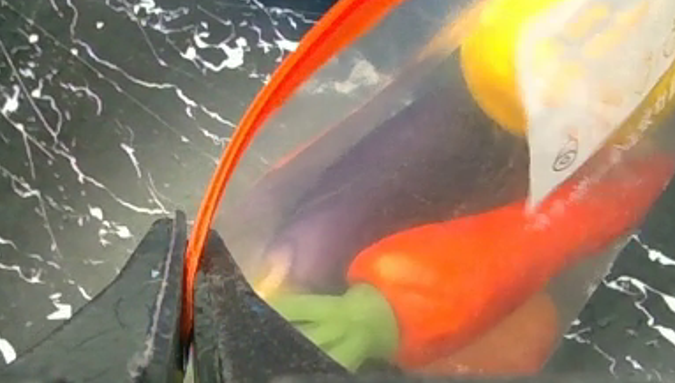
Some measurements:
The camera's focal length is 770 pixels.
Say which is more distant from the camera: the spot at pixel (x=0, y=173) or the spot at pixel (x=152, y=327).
The spot at pixel (x=0, y=173)
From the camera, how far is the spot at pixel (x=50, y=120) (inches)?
18.4 inches
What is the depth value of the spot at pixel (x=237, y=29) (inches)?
19.4 inches
